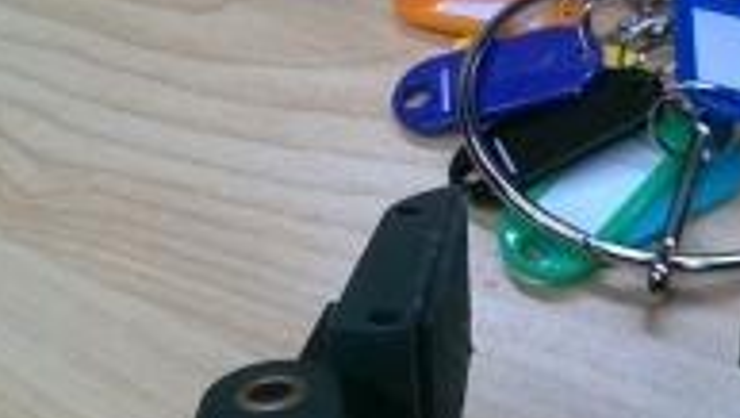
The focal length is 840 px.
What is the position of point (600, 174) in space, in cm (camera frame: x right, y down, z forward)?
(4.6, -0.7, 16.2)

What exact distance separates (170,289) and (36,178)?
0.161ft

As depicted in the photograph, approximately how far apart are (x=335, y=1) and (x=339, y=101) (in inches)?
1.39

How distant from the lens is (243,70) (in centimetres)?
21.1

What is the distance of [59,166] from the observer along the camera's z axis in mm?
206

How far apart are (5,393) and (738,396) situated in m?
0.136

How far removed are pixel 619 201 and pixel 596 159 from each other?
0.012m

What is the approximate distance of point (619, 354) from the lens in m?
0.145

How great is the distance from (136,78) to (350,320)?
6.14 inches

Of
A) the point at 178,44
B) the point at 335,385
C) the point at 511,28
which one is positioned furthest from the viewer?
the point at 178,44

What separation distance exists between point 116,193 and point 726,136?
13.1 cm

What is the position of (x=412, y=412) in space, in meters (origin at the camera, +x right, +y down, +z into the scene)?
(0.004, 0.018, 0.076)

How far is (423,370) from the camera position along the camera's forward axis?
0.254 feet

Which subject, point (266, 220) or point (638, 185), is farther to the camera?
point (266, 220)

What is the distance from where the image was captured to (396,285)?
82mm

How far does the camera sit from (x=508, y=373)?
0.149 meters

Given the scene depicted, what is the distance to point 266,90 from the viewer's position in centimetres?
20.5

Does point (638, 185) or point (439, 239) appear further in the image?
point (638, 185)

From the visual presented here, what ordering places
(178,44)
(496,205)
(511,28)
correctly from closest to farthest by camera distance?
(496,205) < (511,28) < (178,44)

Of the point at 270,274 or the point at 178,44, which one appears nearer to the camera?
the point at 270,274

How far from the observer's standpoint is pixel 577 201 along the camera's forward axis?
0.527ft

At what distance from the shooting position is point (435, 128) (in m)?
0.181

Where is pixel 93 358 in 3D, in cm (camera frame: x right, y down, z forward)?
(-5.1, 2.9, 17.3)
